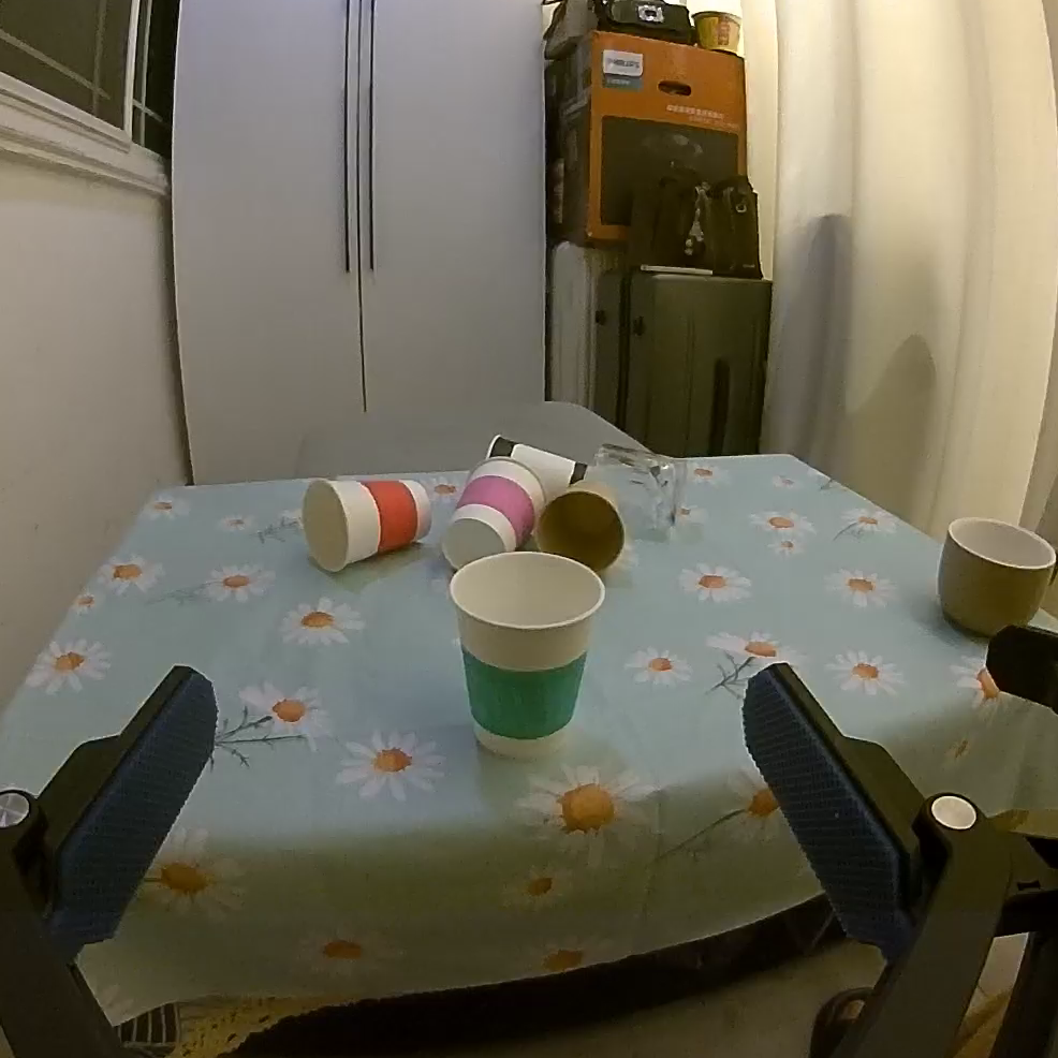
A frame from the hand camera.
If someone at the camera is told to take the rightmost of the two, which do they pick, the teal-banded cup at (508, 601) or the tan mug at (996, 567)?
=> The tan mug.
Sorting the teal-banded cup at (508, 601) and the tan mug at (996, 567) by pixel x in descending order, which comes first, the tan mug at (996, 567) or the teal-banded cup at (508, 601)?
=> The tan mug.
